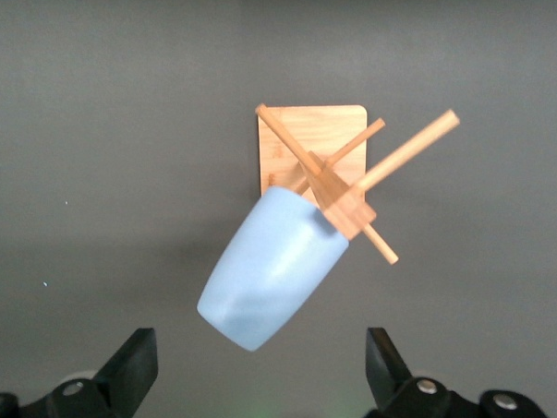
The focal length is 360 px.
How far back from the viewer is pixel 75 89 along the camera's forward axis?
0.538 m

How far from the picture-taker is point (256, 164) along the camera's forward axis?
56.3cm

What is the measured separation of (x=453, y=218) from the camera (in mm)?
582

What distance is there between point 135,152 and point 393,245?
442 millimetres

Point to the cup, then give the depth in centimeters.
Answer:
(271, 274), 24.0 centimeters

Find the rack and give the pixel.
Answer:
(335, 182)

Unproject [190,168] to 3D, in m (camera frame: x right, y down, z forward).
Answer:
(-0.138, -0.064, 0.564)

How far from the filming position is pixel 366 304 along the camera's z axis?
0.615 m

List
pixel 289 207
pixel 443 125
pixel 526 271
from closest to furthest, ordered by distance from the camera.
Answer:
pixel 443 125 → pixel 289 207 → pixel 526 271

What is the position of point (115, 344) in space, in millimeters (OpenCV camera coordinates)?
(-292, 243, 629)

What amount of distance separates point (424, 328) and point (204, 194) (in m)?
0.447

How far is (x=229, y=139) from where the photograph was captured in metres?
0.555

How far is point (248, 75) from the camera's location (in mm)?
535

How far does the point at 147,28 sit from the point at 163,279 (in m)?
0.392

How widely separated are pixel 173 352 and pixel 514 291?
60.8 cm

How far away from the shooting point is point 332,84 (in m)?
0.538

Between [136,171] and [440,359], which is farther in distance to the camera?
[440,359]

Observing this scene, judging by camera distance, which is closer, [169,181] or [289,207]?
[289,207]

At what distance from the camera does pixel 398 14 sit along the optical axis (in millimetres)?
517
